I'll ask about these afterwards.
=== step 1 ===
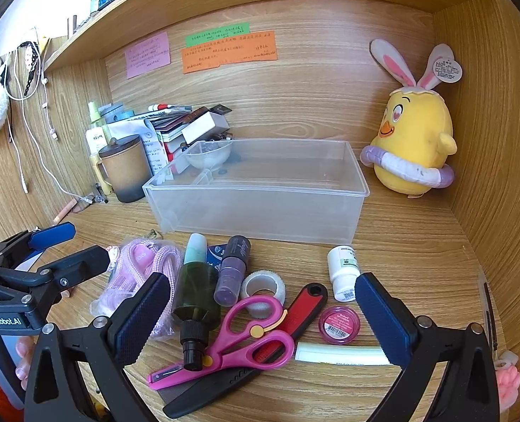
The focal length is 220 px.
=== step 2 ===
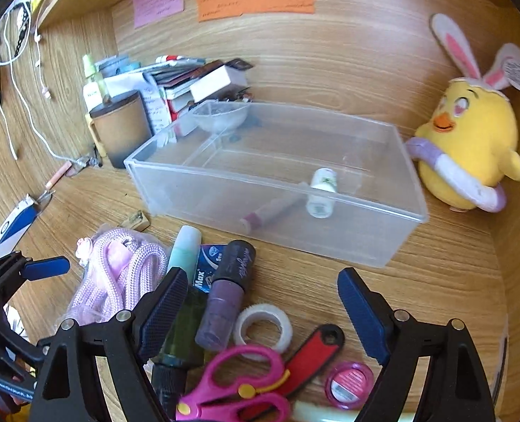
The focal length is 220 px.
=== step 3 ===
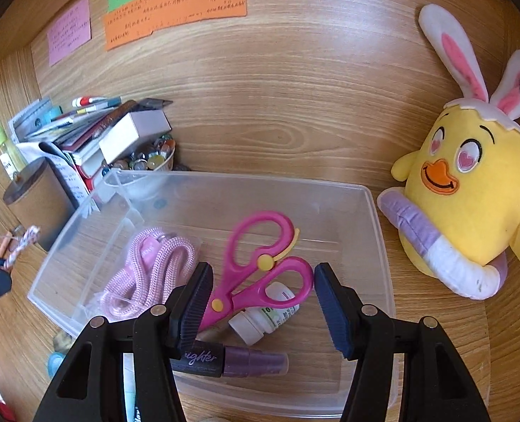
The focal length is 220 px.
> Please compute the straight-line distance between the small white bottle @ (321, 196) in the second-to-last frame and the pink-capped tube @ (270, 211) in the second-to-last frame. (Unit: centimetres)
About 4.5cm.
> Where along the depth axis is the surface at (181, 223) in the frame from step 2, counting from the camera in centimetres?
About 22.4cm.
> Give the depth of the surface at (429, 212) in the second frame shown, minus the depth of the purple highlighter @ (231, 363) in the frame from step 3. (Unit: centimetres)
10.0cm.
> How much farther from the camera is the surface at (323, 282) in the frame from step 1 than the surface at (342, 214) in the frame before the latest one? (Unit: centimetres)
6.0cm.
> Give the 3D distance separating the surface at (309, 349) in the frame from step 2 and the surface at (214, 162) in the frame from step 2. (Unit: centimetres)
About 25.7cm.
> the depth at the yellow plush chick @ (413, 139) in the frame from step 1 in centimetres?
About 23.1cm.
